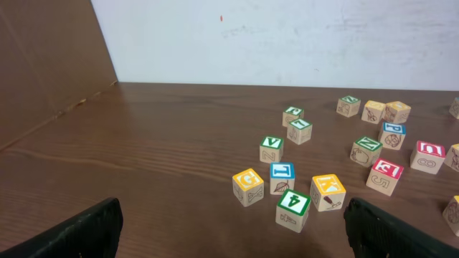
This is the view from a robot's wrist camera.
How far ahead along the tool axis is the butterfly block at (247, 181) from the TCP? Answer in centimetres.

around 16.0 cm

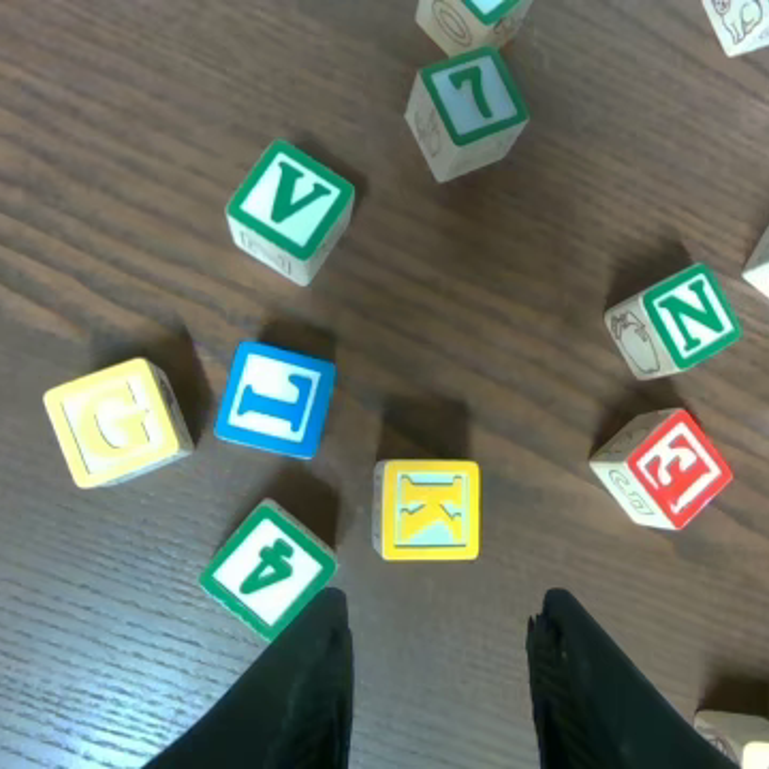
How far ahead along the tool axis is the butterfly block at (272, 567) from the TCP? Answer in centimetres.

around 8.8 cm

